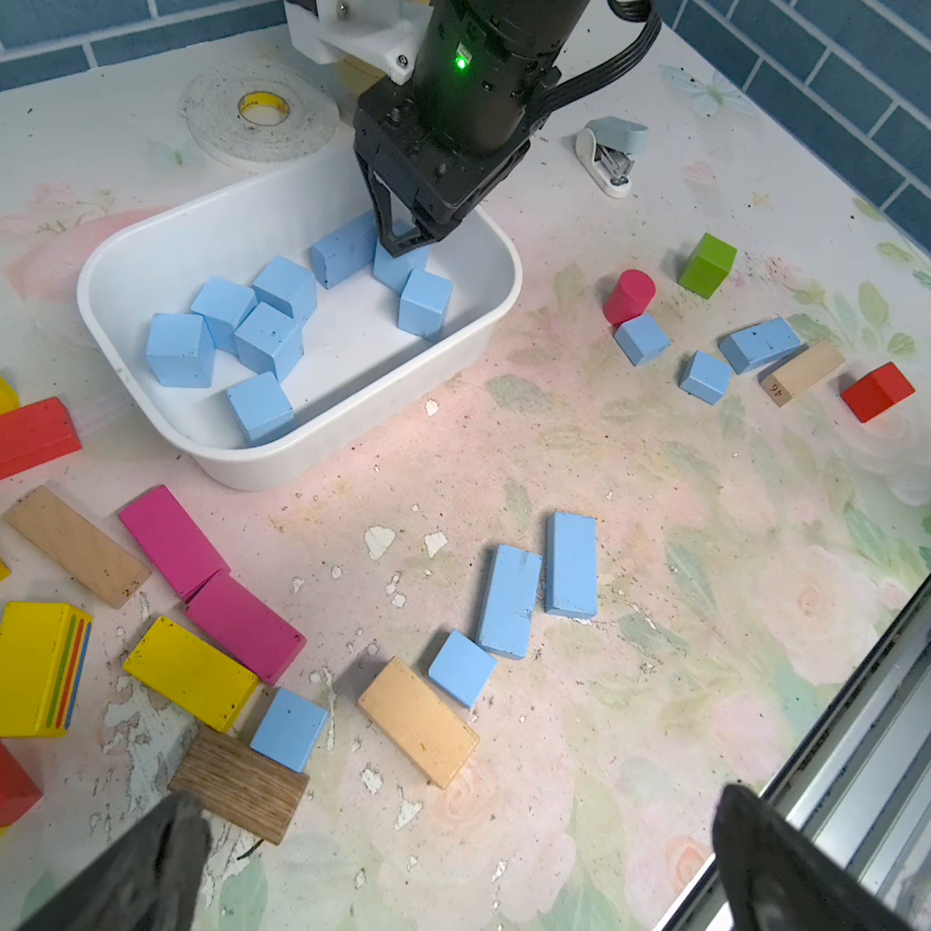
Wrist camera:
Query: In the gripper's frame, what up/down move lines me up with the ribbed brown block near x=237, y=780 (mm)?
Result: 137 mm down.
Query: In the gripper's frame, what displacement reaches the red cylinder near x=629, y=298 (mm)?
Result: 132 mm to the right, 36 mm up, 353 mm forward.
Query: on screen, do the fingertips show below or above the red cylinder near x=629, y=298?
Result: Below.
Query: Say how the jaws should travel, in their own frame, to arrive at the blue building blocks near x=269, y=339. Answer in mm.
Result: 116 mm to the left, 24 mm up, 267 mm forward.
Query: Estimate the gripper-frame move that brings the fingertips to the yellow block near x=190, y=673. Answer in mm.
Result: 134 mm to the left, 105 mm down, 136 mm forward.
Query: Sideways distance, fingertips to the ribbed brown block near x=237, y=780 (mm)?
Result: 104 mm to the left.
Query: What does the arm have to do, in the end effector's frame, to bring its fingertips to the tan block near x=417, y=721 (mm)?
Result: 19 mm to the left, 122 mm down, 123 mm forward.
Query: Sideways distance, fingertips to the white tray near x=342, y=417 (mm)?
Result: 62 mm to the left.
